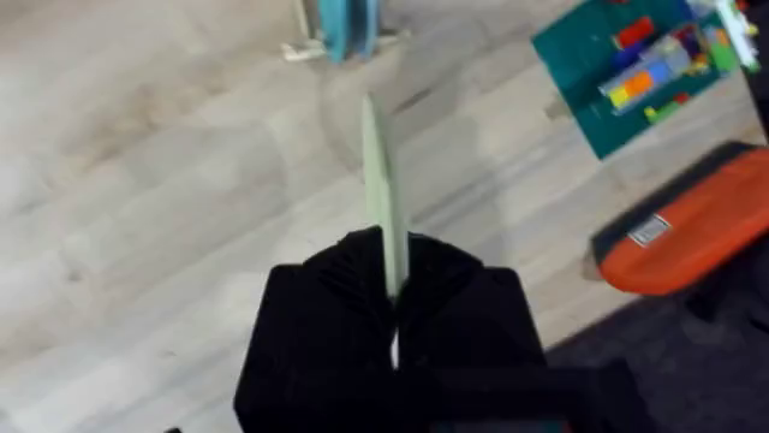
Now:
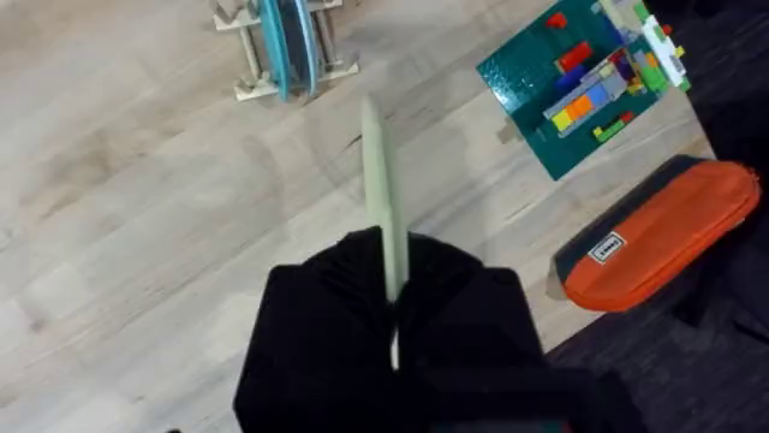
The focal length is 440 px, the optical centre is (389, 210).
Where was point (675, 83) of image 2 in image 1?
[745, 63]
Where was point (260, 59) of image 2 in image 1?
[311, 18]
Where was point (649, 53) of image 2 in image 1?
[720, 30]
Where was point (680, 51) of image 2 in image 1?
[754, 29]
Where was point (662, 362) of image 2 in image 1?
[671, 354]
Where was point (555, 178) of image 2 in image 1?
[600, 158]
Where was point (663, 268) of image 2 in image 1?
[711, 255]
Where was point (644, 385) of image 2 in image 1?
[651, 375]
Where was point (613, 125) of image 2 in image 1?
[666, 106]
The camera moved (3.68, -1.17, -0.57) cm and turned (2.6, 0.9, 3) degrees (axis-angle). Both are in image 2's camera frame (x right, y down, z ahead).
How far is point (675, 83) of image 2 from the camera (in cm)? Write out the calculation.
Match in image 1: (745, 63)
Lens distortion: small
With the camera's turn undone = (745, 63) rotated by (-2.6, -0.9, -3) degrees = (721, 69)
Disparity in x = 721 - 675 = 46 px
Pixels from centre = 721 - 389 = 332 px
Depth = (focal length × move right - pixels from centre × move ahead) / disparity = (440 × 3.68 - 332 × (-0.57)) / 46 = (1619.2 - (-189.24)) / 46 = 1808.44 / 46 = 39.3 cm
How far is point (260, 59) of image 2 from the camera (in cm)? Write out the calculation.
Match in image 1: (311, 18)
Lens distortion: small
With the camera's turn undone = (311, 18) rotated by (-2.6, -0.9, -3) degrees = (296, 45)
Disparity in x = 296 - 260 = 36 px
Pixels from centre = 296 - 389 = -93 px
Depth = (focal length × move right - pixels from centre × move ahead) / disparity = (440 × 3.68 - (-93) × (-0.57)) / 36 = (1619.2 - 53.01) / 36 = 1566.19 / 36 = 43.5 cm
